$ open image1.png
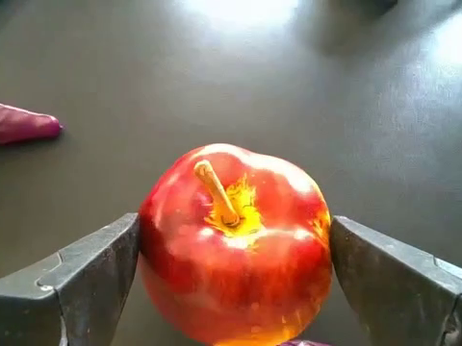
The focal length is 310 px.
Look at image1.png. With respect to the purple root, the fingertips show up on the right side of the frame.
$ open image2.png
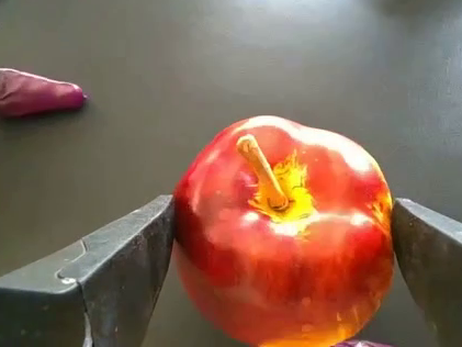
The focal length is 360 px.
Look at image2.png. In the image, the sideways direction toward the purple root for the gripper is left.
